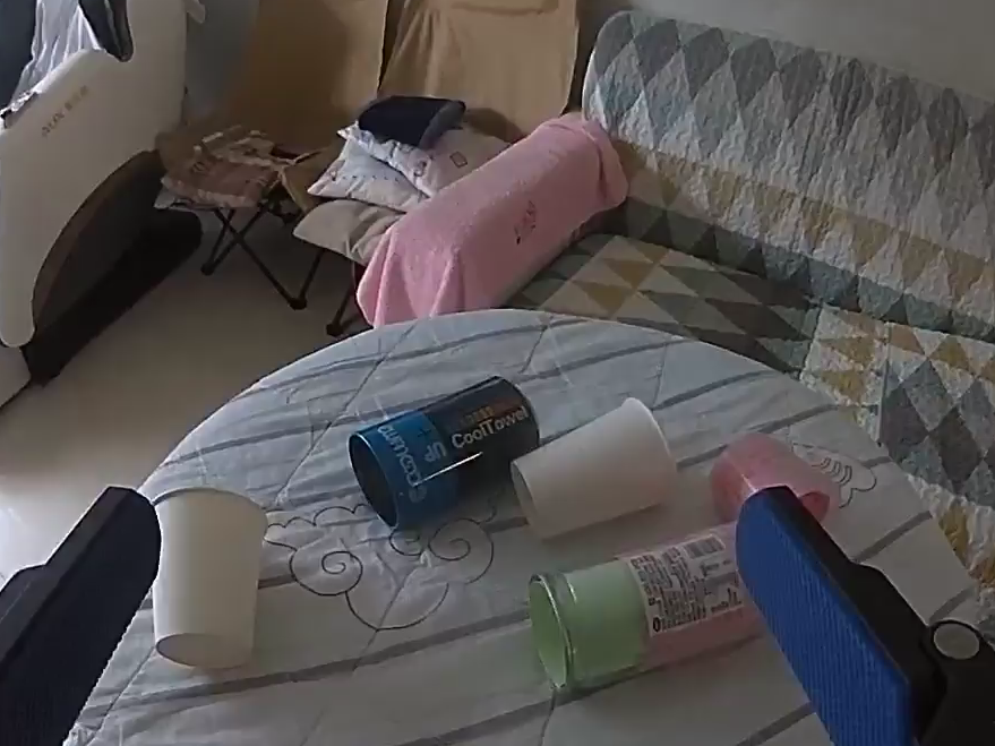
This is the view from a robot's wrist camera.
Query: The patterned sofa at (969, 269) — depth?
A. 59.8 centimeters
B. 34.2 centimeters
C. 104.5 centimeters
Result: C
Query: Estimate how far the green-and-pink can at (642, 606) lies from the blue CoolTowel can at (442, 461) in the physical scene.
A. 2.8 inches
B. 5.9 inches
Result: B
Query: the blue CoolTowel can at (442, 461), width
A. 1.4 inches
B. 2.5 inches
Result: B
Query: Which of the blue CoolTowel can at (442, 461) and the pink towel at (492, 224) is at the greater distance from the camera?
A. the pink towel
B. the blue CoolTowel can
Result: A
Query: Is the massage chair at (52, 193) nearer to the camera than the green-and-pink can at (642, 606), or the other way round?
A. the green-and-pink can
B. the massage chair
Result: A
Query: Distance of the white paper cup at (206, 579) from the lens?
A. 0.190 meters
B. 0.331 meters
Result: B
